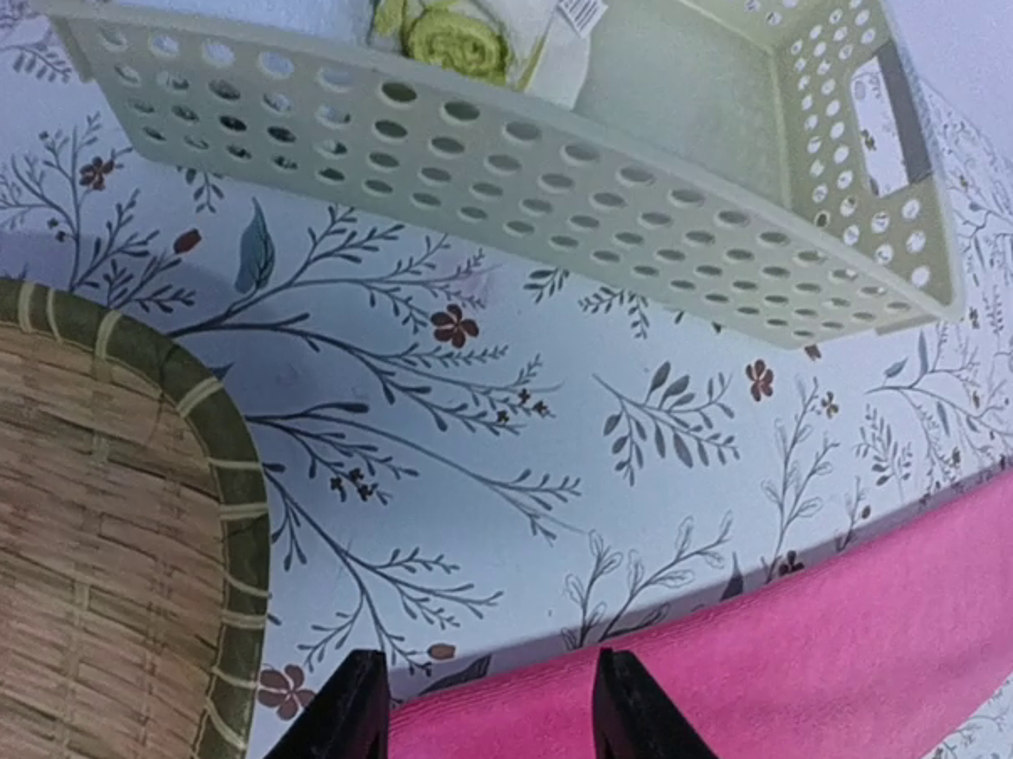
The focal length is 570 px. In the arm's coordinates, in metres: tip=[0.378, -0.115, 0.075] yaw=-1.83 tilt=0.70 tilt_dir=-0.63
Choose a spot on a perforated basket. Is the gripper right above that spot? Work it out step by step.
Perforated basket: pixel (718, 180)
Going straight down, the gripper lands at: (420, 604)
Offset right in the picture ≈ 0.053 m
Offset up in the picture ≈ 0.103 m
Picture right, in the arm's axes = (cos(yaw), sin(yaw)) = (cos(-1.83), sin(-1.83)) = (-0.256, -0.967)
Picture up, in the arm's axes = (-sin(yaw), cos(yaw)) = (0.967, -0.256)
Move = offset right × picture right + offset up × picture up = 0.053 × (-0.256, -0.967) + 0.103 × (0.967, -0.256) = (0.086, -0.078) m
Goal = tip + move = (0.378, -0.115) + (0.086, -0.078) = (0.464, -0.193) m
Length of the move = √(0.086² + (-0.078)²) = 0.116 m
Lined up (within 0.02 m)? 0.116 ≥ 0.02, so no
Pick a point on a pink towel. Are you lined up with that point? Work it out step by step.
Pink towel: pixel (822, 680)
Going straight down, the gripper lands at: (420, 604)
Offset right in the picture ≈ 0.175 m
Offset up in the picture ≈ -0.056 m
Picture right, in the arm's axes = (cos(yaw), sin(yaw)) = (cos(-1.83), sin(-1.83)) = (-0.256, -0.967)
Picture up, in the arm's axes = (-sin(yaw), cos(yaw)) = (0.967, -0.256)
Move = offset right × picture right + offset up × picture up = 0.175 × (-0.256, -0.967) + (-0.056) × (0.967, -0.256) = (-0.099, -0.155) m
Goal = tip + move = (0.378, -0.115) + (-0.099, -0.155) = (0.279, -0.270) m
Length of the move = √((-0.099)² + (-0.155)²) = 0.184 m
Lined up (within 0.02 m)? 0.184 ≥ 0.02, so no
